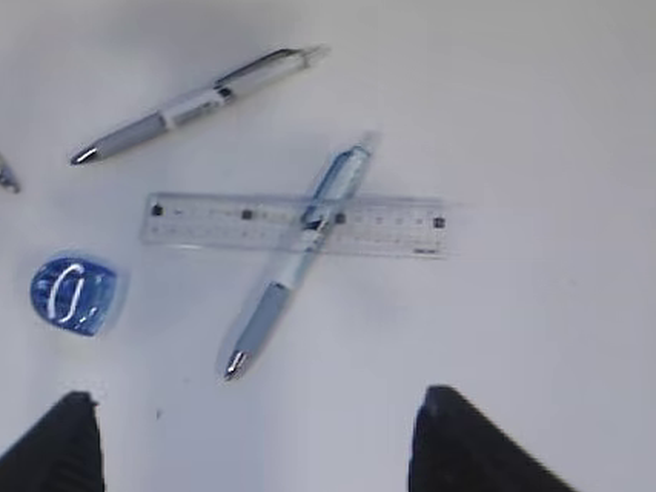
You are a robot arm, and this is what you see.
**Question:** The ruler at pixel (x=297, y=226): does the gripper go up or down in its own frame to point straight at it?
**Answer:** down

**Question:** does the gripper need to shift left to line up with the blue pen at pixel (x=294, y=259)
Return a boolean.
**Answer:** false

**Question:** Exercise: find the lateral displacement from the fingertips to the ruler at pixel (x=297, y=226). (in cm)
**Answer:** right 2.9

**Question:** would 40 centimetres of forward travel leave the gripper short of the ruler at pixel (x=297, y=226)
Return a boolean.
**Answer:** false

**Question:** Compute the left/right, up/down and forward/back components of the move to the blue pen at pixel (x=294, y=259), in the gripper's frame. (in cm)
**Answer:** right 2.7, then down 9.2, then forward 25.6

